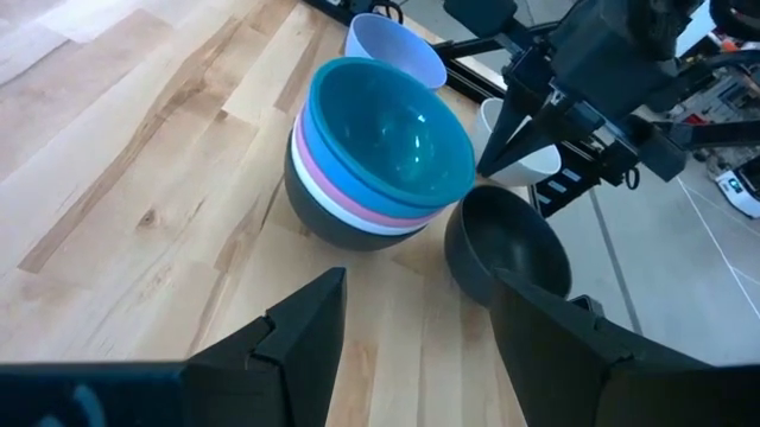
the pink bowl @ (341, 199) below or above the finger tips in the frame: Above.
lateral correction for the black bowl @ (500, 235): Right.
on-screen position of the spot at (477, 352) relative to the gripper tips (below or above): Below.
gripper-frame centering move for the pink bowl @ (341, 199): Left: 4.2 cm and down: 3.1 cm.
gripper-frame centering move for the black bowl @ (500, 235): Right: 12.9 cm and down: 12.1 cm.
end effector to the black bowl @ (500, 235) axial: 32.9 cm.
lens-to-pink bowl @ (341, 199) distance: 28.9 cm.
